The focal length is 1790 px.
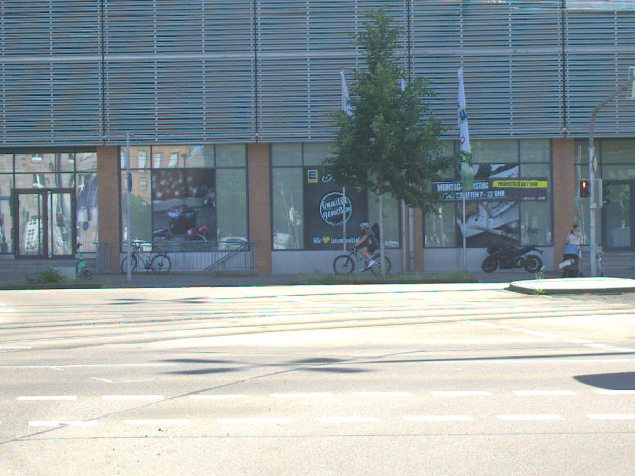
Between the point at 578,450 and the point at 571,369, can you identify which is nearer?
the point at 578,450

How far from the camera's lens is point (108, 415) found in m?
13.8

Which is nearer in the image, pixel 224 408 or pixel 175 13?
pixel 224 408

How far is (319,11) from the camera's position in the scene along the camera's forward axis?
6264 cm

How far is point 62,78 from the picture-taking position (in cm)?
6307

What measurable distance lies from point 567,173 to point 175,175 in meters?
13.8

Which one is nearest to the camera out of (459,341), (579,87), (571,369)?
(571,369)

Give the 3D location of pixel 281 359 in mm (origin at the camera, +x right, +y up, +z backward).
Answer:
(-382, -1273, -18811)

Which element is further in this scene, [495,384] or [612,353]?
[612,353]

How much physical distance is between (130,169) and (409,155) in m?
12.7

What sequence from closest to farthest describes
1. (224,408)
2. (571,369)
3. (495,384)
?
(224,408) → (495,384) → (571,369)

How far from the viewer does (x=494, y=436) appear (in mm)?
12584

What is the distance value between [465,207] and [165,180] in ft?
35.0

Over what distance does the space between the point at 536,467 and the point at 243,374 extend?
6.15 meters

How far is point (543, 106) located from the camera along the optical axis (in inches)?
2451

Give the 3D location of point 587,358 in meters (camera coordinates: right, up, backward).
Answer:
(2.86, -1.27, -18.89)

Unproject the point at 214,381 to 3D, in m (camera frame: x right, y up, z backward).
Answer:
(-0.94, -1.30, -16.33)

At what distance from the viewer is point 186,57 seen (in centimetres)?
6278

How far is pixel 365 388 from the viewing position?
15.7 m

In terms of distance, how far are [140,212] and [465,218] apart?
1153 centimetres

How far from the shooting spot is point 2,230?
216 ft

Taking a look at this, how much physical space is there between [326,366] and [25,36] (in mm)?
47154

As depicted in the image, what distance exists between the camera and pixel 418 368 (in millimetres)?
17574
